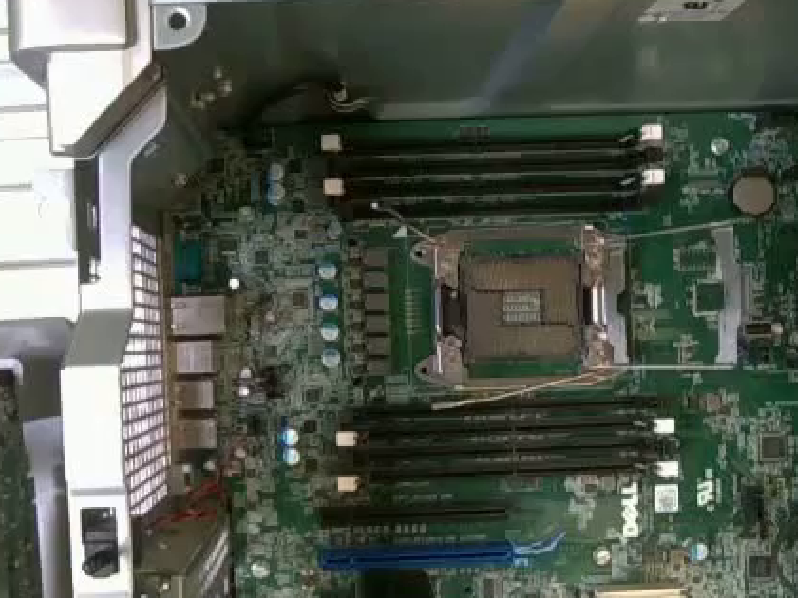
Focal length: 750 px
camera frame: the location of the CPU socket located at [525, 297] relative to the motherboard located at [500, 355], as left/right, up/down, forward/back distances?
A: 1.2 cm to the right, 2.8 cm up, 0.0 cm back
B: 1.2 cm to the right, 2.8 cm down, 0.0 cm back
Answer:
A: 1.2 cm to the right, 2.8 cm up, 0.0 cm back
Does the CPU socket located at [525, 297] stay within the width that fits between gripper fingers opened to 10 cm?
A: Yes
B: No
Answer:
A: Yes
